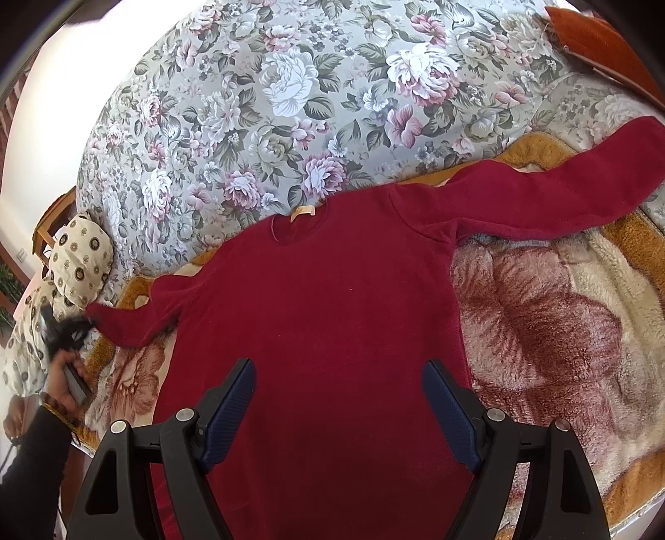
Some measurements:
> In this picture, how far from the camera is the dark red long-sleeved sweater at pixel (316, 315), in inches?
9.2 inches.
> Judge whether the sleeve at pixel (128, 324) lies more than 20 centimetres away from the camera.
Yes.
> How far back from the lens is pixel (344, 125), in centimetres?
33.5 centimetres.
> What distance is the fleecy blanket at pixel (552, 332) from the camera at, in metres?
0.130 metres.
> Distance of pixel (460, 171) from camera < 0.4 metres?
Yes.
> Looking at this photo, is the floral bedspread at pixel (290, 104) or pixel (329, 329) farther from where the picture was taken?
The floral bedspread at pixel (290, 104).
